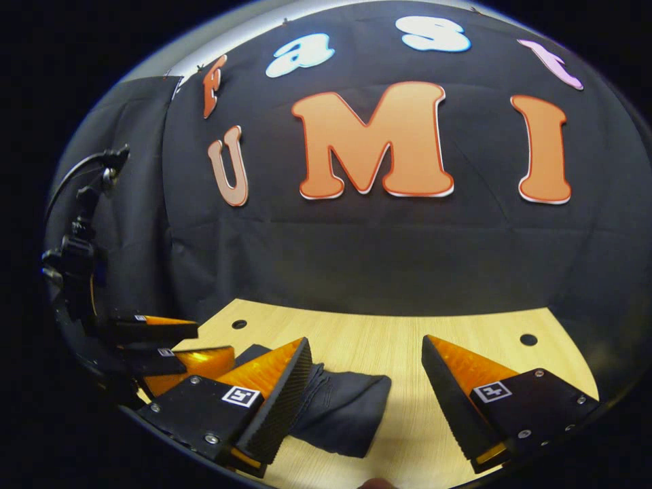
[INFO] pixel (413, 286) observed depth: 511mm.
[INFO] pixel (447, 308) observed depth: 497mm.
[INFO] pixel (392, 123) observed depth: 371mm.
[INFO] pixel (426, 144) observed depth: 359mm.
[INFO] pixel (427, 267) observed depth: 475mm.
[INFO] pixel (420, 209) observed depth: 426mm.
